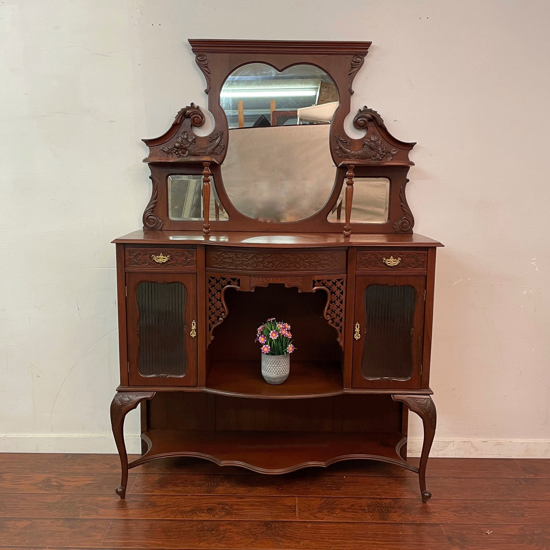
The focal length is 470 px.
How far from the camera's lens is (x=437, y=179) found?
2.46 meters

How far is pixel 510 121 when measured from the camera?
2.43 metres

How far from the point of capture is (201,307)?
2.14 meters

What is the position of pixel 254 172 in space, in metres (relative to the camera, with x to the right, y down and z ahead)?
(-0.10, -0.52, 2.41)

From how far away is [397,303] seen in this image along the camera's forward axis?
2.15m

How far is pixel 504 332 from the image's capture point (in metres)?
2.57

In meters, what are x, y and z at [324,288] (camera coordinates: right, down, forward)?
(0.22, 0.06, 2.10)

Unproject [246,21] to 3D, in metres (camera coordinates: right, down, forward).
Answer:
(-0.14, -1.25, 2.35)

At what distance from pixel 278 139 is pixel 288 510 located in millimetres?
1761

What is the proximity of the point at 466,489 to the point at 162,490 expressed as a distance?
1485 mm

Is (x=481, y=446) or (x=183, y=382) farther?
(x=481, y=446)

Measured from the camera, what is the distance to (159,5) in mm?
2352

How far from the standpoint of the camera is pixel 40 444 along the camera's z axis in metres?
2.61

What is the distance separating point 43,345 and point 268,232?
1368mm

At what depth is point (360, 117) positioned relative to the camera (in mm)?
2379

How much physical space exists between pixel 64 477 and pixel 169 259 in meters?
1.26

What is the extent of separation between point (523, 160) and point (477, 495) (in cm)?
169

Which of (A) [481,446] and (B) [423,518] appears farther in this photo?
(A) [481,446]

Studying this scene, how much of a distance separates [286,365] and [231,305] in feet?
1.49

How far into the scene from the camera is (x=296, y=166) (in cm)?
241
